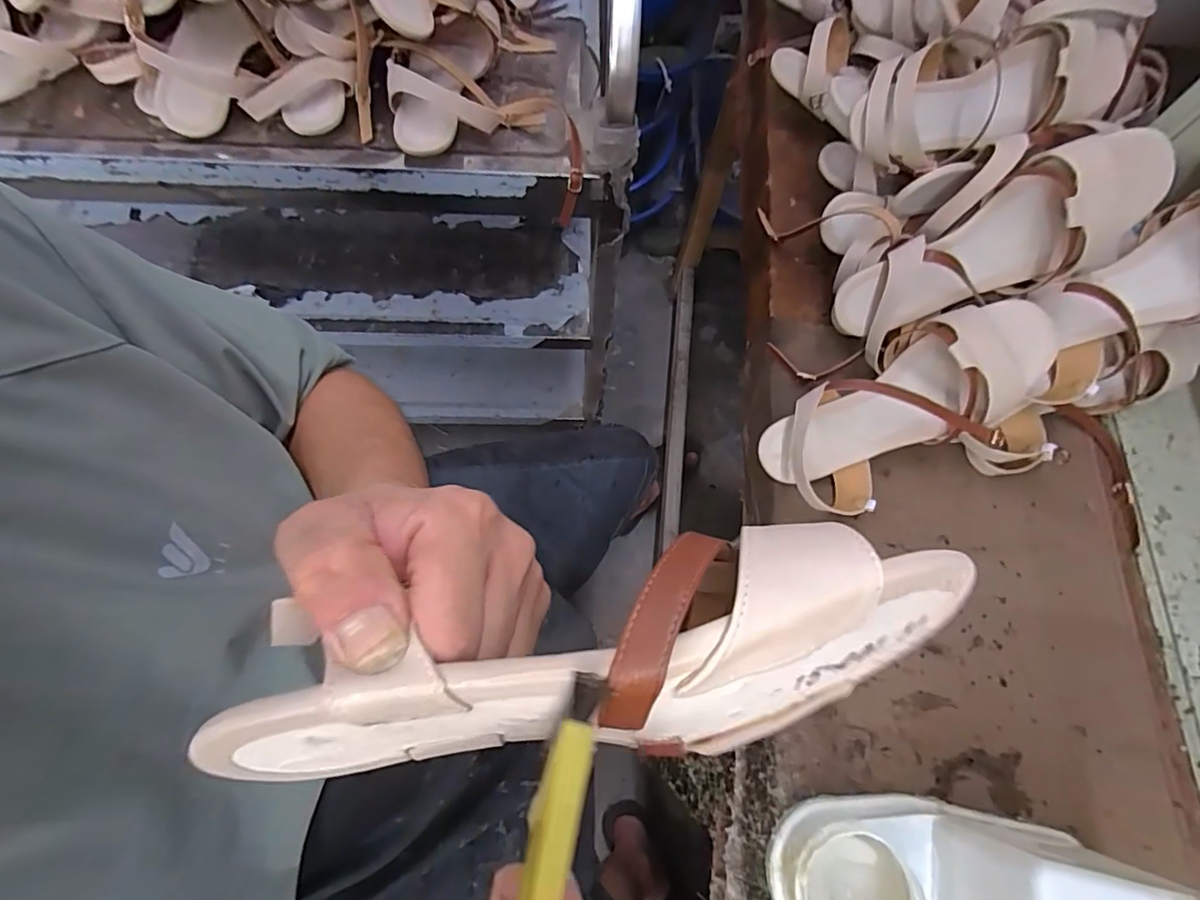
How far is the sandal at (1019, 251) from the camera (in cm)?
42.3
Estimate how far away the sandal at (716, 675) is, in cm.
15.7
